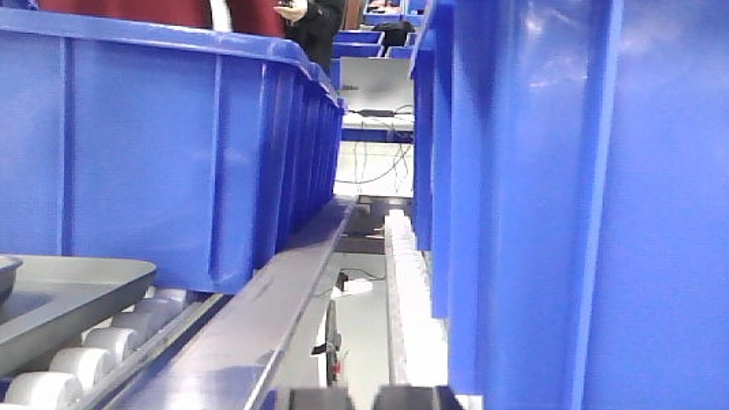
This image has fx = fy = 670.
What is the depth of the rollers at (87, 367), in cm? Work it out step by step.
Physical size ≈ 2.2 cm
Edge pixels: (68, 348), (99, 379)
Size in pixels = sqrt((99 - 68)^2 + (379 - 348)^2) = 44 px
Depth = focal length * physical size / size in pixels = 670 * 2.2 / 44 = 33.5 cm
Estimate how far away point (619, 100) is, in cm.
18.0
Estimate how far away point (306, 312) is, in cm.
34.4
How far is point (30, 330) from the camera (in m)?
0.288
